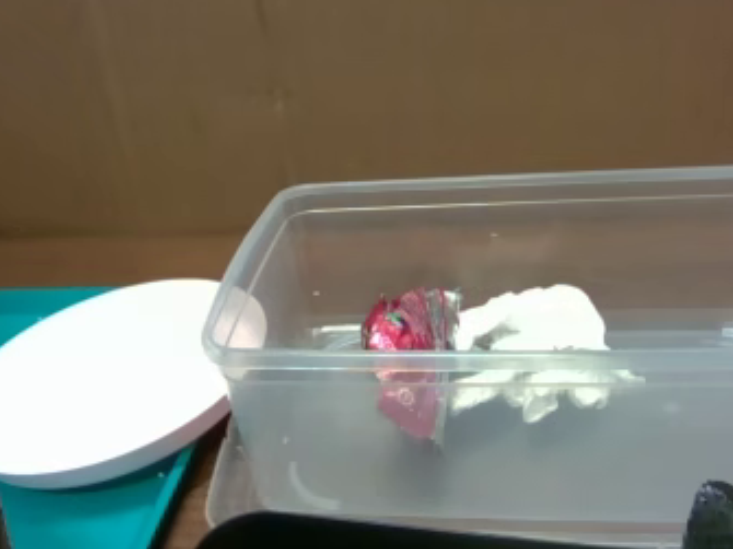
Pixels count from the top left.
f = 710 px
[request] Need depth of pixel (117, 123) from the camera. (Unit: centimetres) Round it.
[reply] 62 cm.
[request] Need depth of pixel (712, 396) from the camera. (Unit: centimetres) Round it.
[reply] 27 cm.
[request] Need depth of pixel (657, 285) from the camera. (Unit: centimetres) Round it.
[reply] 44 cm.
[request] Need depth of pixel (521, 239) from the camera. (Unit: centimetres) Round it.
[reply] 43 cm.
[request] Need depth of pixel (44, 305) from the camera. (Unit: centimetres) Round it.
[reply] 53 cm.
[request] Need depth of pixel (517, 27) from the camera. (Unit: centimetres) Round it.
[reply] 54 cm.
